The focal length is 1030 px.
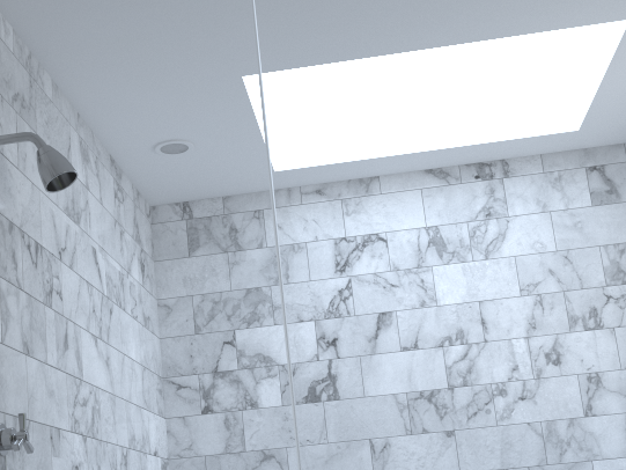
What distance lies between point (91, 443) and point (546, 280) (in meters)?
2.87

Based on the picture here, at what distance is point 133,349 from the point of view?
615cm

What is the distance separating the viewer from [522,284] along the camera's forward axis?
6313 millimetres

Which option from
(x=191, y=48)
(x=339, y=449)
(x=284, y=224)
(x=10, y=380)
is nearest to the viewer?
(x=10, y=380)

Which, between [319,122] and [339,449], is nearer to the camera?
[339,449]

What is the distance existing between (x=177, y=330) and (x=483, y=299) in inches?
76.2

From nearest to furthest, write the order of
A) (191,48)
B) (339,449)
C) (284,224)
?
(339,449), (191,48), (284,224)

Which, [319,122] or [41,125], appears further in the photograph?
[319,122]

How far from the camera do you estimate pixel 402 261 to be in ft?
21.5

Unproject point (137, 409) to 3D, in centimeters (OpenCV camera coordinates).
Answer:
(-103, 102, 592)

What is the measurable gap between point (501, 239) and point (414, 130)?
937 millimetres

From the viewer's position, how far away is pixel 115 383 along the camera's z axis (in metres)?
5.79

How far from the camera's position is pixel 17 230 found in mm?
5677

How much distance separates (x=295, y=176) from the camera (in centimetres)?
691

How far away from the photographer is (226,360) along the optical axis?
251 inches

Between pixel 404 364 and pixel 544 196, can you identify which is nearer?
pixel 404 364

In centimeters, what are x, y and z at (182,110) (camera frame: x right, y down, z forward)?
(-84, -79, 657)

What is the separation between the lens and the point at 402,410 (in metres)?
5.97

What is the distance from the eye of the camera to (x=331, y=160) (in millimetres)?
6836

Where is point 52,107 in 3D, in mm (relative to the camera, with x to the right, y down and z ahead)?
(-1633, -802, 6391)

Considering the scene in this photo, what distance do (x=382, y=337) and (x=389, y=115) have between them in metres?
1.57

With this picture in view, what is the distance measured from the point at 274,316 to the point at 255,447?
2.90 ft

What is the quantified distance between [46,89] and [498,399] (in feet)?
11.0
